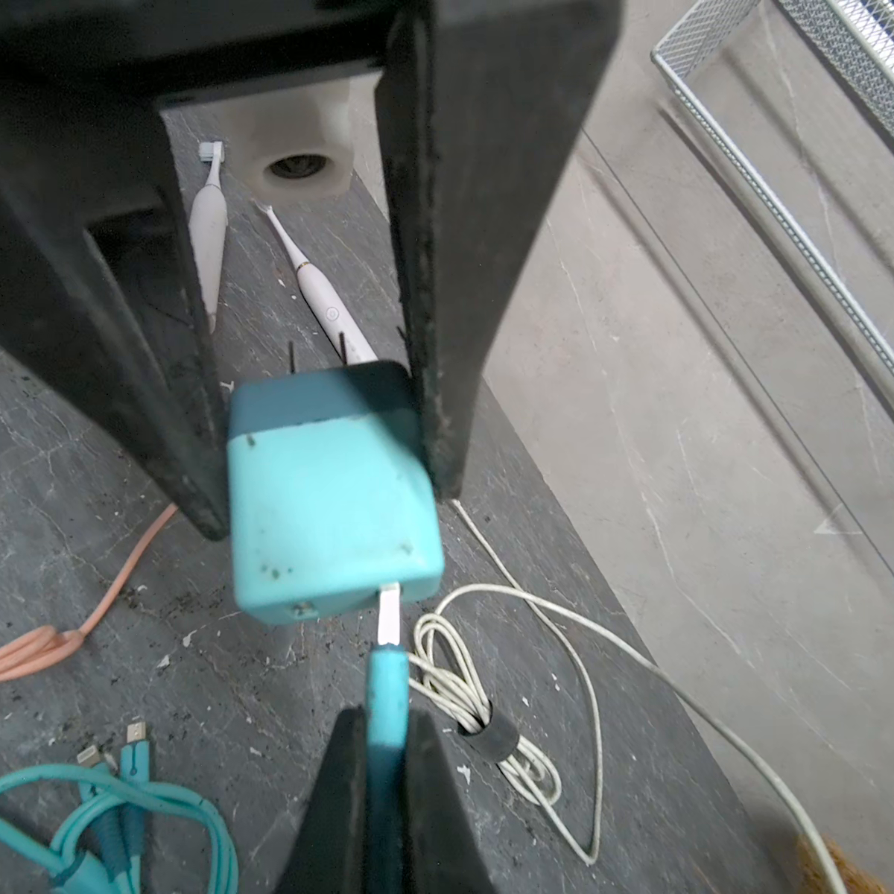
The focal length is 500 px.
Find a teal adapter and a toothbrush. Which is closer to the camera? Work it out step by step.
Teal adapter: pixel (333, 495), depth ≈ 9.3 cm
Toothbrush: pixel (322, 302), depth ≈ 39.9 cm
Comparison: 9.3 < 39.9
Answer: teal adapter
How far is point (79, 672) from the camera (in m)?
0.183
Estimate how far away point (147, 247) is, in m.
0.099
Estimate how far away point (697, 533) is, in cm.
54.0
